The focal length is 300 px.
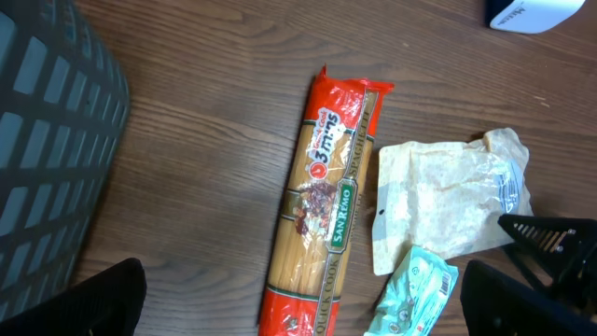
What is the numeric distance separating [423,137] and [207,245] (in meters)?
0.289

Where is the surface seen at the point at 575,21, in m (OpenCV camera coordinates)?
(0.387, -0.206, 0.422)

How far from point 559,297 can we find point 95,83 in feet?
1.508

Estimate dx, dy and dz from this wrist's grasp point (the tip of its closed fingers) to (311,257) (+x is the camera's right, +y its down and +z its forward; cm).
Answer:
(1.3, 5.9, 22.4)

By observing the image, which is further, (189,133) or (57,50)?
(189,133)

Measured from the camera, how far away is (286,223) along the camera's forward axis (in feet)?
1.063

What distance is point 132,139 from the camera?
1.052 feet

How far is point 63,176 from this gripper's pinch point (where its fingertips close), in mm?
193

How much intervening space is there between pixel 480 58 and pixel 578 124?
0.582 feet

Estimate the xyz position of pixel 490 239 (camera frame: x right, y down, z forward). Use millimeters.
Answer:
(235, 87, 371)

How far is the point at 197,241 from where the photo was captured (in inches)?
13.05

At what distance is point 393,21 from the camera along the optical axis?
37.4cm

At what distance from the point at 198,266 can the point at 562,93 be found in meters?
0.530

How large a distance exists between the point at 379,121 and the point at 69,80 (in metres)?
0.301

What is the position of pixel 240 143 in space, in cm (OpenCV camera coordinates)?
(-6.6, -2.9, 34.0)

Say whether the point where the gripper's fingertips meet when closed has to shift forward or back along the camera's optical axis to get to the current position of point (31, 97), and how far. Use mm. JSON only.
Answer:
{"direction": "forward", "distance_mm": 51}

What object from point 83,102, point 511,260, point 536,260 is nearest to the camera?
point 83,102

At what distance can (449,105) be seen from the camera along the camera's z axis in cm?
38.6

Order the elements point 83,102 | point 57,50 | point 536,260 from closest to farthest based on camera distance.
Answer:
point 57,50 < point 83,102 < point 536,260

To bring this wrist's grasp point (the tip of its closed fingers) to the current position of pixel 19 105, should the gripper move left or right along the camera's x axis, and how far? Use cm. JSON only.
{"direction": "left", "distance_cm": 12.9}

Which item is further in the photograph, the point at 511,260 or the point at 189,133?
the point at 511,260

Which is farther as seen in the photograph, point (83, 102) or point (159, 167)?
point (159, 167)

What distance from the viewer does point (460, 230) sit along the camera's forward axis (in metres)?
0.361

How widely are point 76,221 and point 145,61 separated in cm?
17.6

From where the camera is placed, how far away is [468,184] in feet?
1.167

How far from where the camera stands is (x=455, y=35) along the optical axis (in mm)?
389

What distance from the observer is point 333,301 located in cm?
32.6
